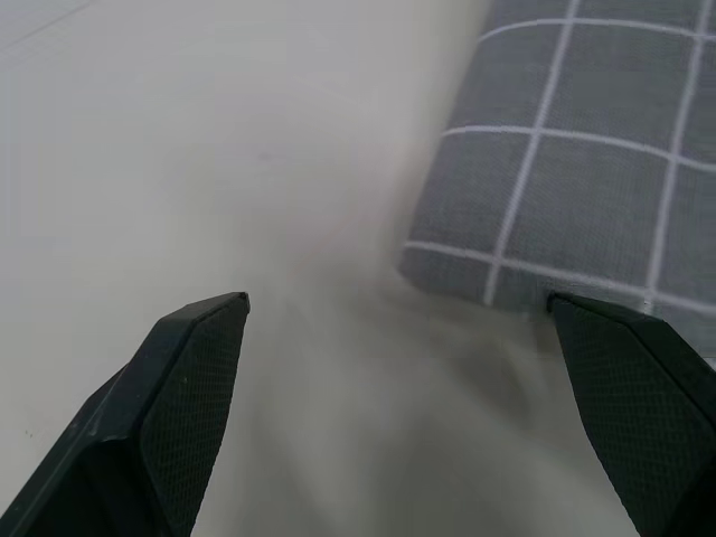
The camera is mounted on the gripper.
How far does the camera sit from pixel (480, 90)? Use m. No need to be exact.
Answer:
0.13 meters
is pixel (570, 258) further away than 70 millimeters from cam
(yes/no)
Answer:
yes
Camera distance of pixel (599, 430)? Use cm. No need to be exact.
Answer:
8 centimeters
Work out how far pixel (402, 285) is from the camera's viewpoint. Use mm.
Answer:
123 millimeters
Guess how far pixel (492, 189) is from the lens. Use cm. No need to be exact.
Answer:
11 centimeters
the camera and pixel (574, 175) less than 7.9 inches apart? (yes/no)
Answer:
yes
